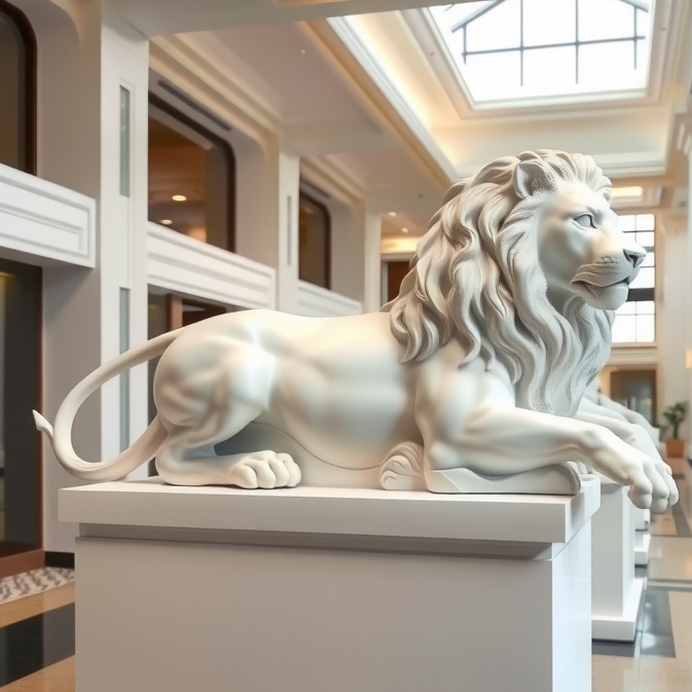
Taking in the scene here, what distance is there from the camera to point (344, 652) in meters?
2.30

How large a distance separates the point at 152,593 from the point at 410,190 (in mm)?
13204

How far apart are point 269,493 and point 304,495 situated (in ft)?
0.35

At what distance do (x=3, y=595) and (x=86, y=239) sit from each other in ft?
8.31

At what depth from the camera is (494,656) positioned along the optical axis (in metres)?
2.17

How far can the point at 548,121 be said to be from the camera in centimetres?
1468

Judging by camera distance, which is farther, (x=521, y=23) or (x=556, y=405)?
(x=521, y=23)

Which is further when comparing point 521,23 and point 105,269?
point 521,23

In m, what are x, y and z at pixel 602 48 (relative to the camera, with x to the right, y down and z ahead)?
(3.90, -4.50, 14.52)

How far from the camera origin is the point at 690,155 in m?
13.6

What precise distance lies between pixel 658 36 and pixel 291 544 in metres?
11.0

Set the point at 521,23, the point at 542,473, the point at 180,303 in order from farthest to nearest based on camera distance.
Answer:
the point at 521,23 → the point at 180,303 → the point at 542,473

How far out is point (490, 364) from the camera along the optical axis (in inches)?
95.5

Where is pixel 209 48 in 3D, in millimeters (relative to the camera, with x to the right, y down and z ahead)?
(-1266, -2751, 9002)

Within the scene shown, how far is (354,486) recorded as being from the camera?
257 centimetres

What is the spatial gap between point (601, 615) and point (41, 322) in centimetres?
454

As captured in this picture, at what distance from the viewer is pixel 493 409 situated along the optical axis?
2.33 meters

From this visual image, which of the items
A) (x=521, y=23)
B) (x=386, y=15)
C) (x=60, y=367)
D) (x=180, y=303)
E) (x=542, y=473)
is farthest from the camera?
(x=521, y=23)

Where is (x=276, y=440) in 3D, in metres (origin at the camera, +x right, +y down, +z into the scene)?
(-0.20, 0.27, 2.69)

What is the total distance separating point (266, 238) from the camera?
36.1ft

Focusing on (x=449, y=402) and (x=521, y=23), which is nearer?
(x=449, y=402)

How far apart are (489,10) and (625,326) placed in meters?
14.7

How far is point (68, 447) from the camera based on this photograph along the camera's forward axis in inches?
110
